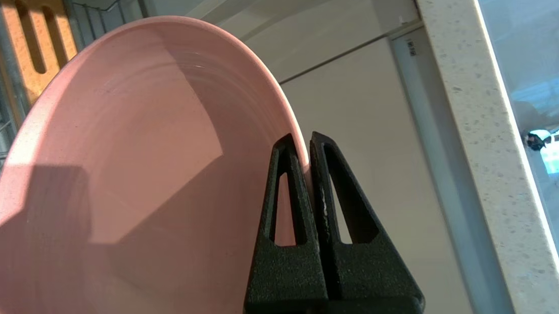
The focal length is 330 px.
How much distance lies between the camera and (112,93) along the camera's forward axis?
0.17 m

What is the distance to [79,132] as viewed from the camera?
17.1 cm

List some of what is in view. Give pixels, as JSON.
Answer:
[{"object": "pink bowl", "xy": [124, 176]}]

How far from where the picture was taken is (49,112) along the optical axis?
0.17 metres

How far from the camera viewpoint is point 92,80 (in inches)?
6.59

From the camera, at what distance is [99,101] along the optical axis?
0.17m

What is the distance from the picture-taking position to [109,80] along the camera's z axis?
0.17 meters

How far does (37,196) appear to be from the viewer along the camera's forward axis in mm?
166

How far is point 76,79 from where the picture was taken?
0.17 metres
